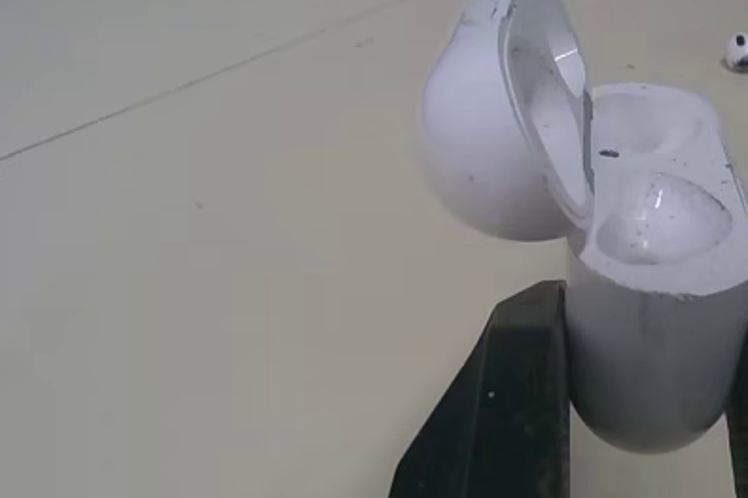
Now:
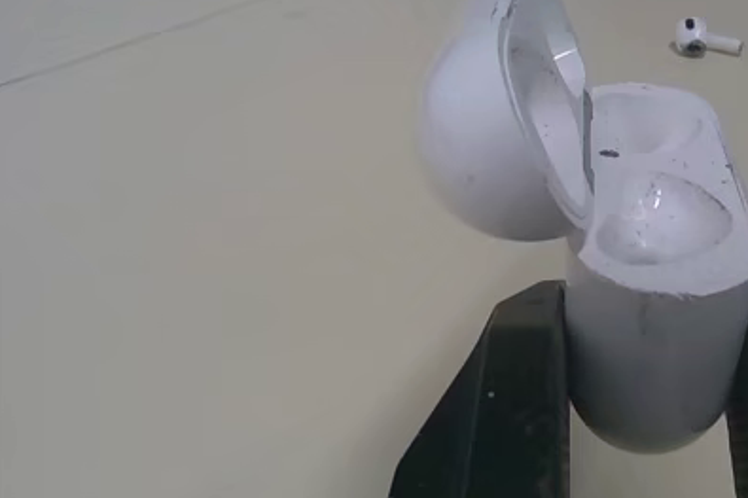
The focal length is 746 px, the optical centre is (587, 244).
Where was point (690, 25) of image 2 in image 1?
[740, 42]
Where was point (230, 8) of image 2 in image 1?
[295, 37]
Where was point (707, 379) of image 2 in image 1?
on the gripper
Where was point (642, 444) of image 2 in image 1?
on the gripper
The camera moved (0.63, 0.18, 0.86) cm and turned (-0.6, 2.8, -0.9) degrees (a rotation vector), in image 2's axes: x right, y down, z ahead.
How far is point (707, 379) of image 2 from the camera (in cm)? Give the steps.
In image 1: it moves with the camera, so can't triangulate
Depth ≈ 7.8 cm
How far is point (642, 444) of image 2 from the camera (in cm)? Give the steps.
In image 1: it moves with the camera, so can't triangulate
Depth ≈ 8.3 cm
